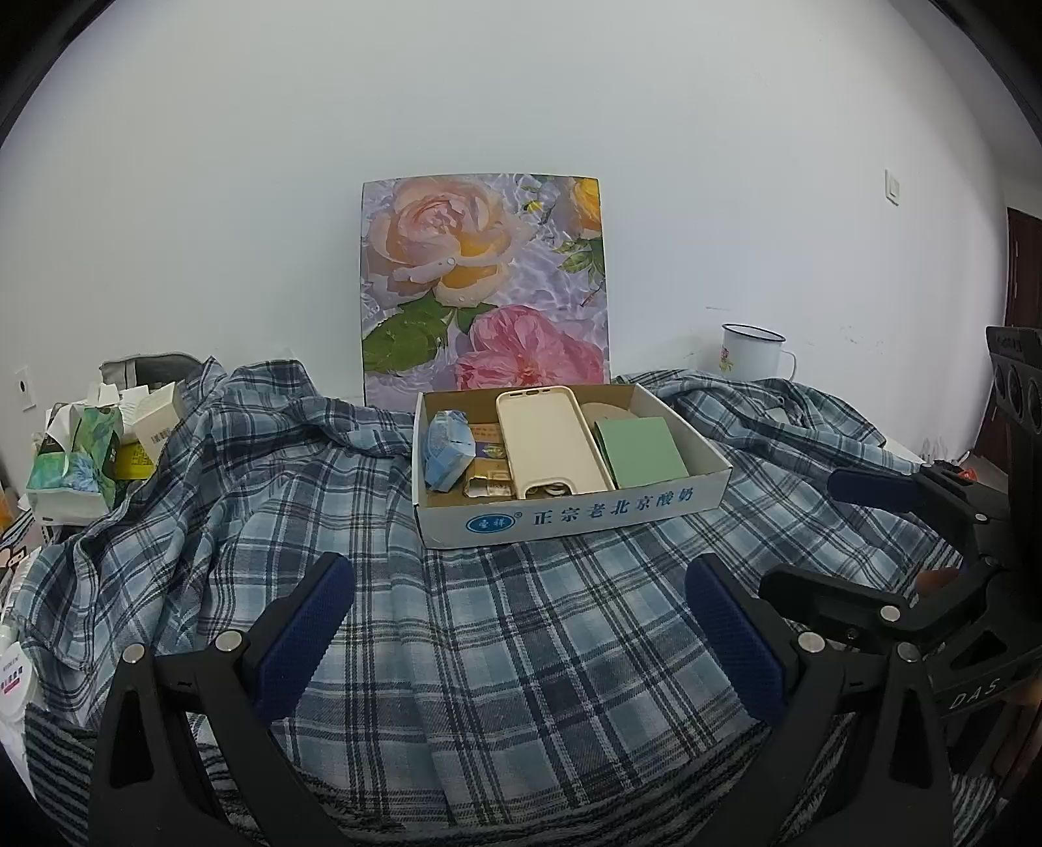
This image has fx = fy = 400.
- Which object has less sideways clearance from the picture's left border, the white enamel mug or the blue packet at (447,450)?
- the blue packet
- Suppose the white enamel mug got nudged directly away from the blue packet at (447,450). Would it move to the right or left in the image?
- right
